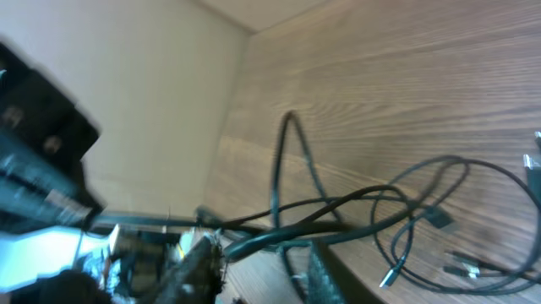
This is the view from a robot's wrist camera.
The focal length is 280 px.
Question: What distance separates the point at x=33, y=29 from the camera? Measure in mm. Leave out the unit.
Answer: 716

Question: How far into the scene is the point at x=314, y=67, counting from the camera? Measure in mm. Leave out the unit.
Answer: 635

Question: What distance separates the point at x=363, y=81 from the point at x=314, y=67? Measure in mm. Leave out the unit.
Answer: 168

